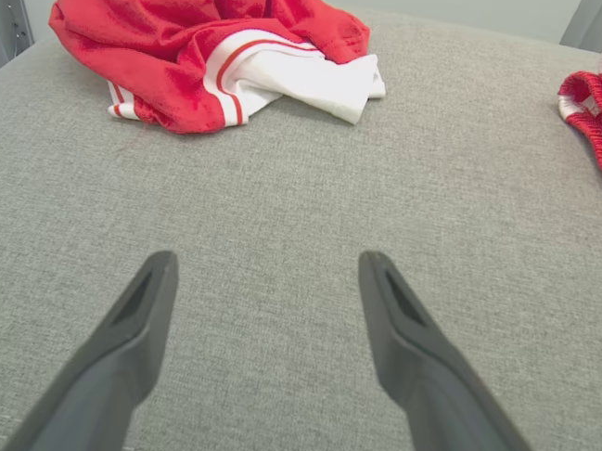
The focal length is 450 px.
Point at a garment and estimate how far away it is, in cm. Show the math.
Pixel: (206, 35)
Endpoints: (62, 43), (361, 23)
Apparent size = √((361 - 62)² + (43 - 23)²) = 300 px
Physical size ≈ 20.2 cm
Distance = focal length × physical size / apparent size = 450 × 20.2 / 300 = 30.3 cm
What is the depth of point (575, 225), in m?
0.24
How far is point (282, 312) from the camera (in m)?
0.20
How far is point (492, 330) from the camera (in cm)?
20.2
